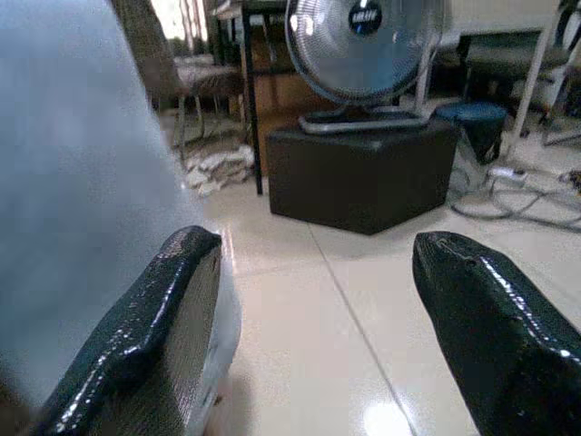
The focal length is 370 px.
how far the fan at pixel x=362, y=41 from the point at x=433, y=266 1.022m
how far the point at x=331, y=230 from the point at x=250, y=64 0.581m
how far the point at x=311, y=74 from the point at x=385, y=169 0.331m
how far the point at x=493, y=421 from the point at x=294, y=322 0.776m
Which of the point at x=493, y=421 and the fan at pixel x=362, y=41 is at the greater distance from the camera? the fan at pixel x=362, y=41
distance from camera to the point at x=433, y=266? 0.091m
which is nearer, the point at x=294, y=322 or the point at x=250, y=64 the point at x=294, y=322
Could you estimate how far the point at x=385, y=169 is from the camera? 0.982m
